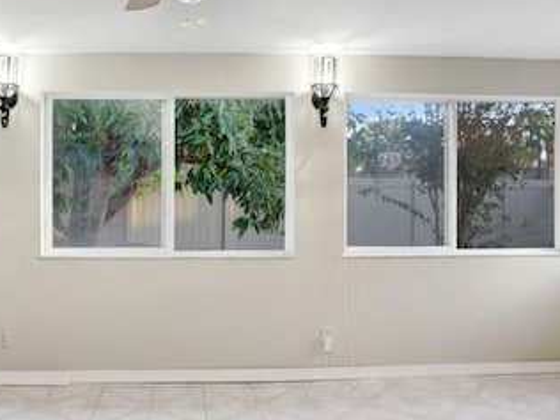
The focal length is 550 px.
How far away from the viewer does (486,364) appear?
4143mm

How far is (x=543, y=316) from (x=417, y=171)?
1.32 metres

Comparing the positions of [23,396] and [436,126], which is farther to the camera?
[436,126]

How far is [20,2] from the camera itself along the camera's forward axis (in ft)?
8.53

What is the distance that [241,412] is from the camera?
3.30m

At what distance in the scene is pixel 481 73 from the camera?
4052mm

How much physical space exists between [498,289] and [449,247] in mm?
433

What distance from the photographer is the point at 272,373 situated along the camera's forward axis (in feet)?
12.5

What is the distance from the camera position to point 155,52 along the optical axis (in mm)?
3586

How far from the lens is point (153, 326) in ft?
12.0

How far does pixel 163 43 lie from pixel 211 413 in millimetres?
2289

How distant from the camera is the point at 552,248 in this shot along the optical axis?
4.31 m

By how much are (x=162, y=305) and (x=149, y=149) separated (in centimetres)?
108

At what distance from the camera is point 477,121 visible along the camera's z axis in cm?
420

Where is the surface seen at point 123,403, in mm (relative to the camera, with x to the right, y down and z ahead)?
(-968, 1179, 3320)

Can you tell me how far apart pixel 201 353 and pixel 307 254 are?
0.99m

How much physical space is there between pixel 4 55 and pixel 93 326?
1892mm

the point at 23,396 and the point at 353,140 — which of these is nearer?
the point at 23,396

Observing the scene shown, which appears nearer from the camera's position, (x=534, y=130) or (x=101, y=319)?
(x=101, y=319)

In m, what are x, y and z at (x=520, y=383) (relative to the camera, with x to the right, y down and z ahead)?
(1.56, 1.14, 4.00)

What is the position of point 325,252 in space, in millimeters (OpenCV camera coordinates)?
(290, 285, 3874)
